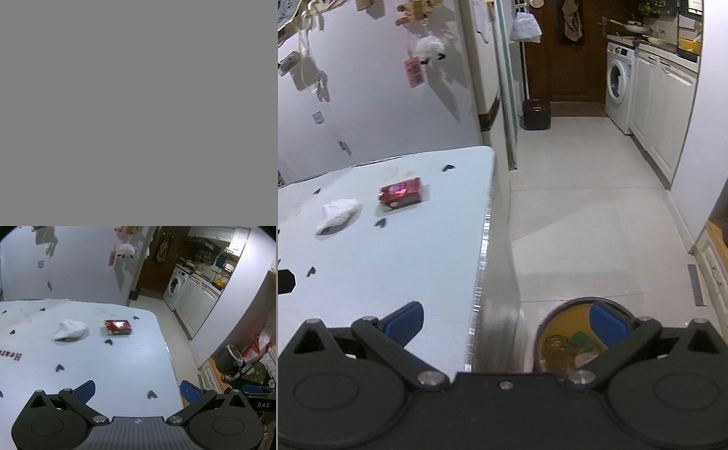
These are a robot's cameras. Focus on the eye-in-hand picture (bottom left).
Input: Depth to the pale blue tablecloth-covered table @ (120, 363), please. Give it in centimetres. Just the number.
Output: 36.8
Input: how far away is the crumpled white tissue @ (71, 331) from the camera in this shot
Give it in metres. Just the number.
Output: 0.356
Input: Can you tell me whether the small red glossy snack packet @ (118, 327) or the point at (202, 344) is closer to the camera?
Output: small red glossy snack packet @ (118, 327)
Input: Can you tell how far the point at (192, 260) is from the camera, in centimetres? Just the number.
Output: 224.2
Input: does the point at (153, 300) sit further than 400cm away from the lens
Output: nope
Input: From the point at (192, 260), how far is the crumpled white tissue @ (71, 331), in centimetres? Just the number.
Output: 314.9
